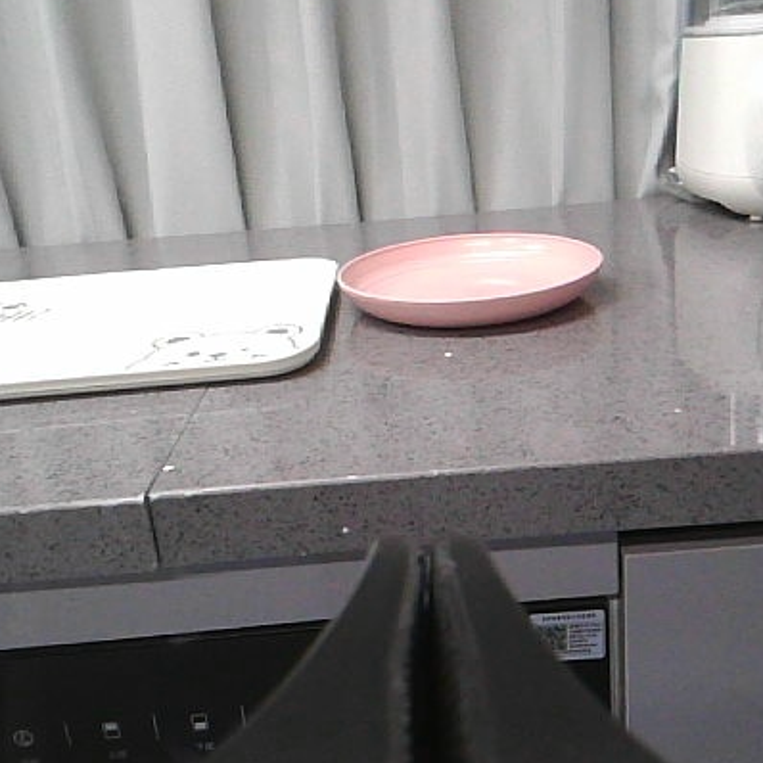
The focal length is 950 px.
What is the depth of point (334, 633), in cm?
9.1
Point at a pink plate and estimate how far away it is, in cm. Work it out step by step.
Position in the image: (472, 277)
Endpoints: (342, 288), (599, 272)
Apparent size = sqrt((599 - 342)**2 + (288 - 272)**2) = 257 px
True size ~ 18.9 cm
Depth = focal length * true size / apparent size = 950 * 18.9 / 257 = 69.9 cm
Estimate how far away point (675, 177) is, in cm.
102.6
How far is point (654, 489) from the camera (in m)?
0.460
